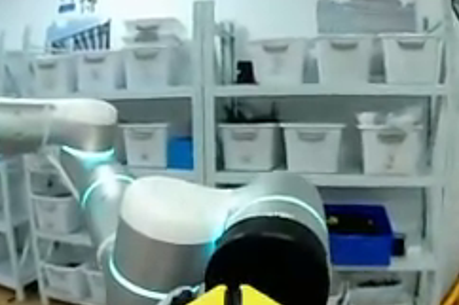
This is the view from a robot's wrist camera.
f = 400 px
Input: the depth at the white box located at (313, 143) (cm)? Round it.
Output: 181 cm
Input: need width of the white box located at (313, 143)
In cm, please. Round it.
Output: 25 cm
